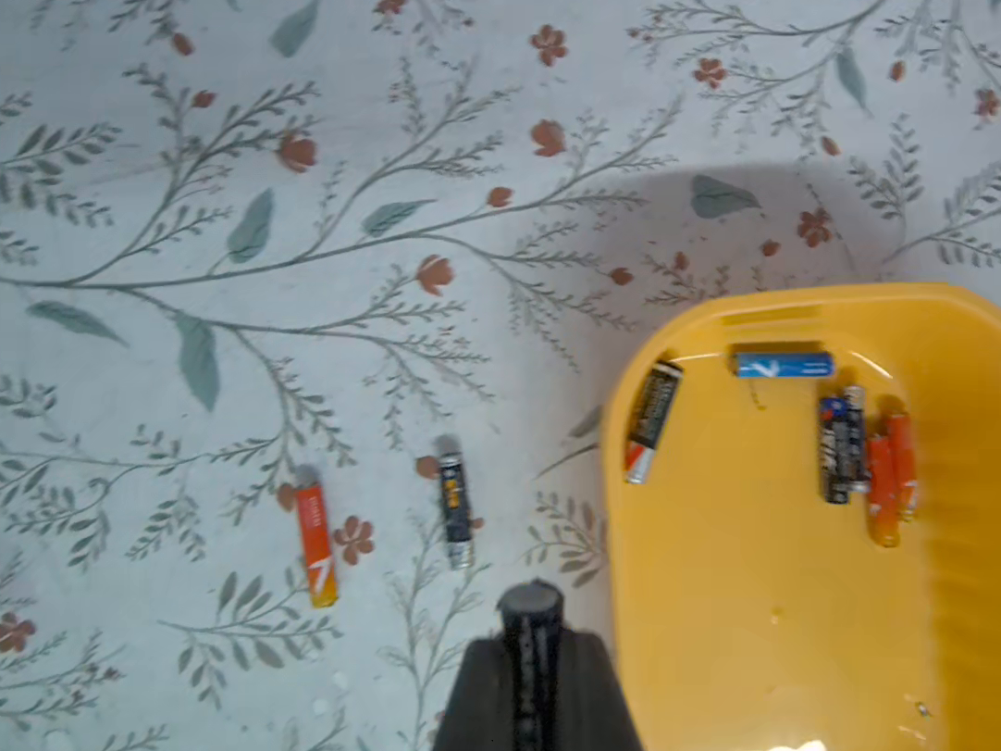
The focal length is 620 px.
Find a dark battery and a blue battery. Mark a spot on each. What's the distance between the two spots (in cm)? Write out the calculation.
Dark battery: pixel (454, 494), depth ≈ 24.5 cm
Blue battery: pixel (750, 363), depth ≈ 25.8 cm
Offset across the image ≈ 13.0 cm
Depth offset = 25.8 - 24.5 = 1.3 cm
Total distance = √(offset across the image² + depth offset²) = √(13.0² + 1.3²) = 13.1 cm
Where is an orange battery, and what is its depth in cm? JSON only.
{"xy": [300, 502], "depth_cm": 23.9}
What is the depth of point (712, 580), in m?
0.255
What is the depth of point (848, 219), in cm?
27.8
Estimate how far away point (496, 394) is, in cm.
25.8
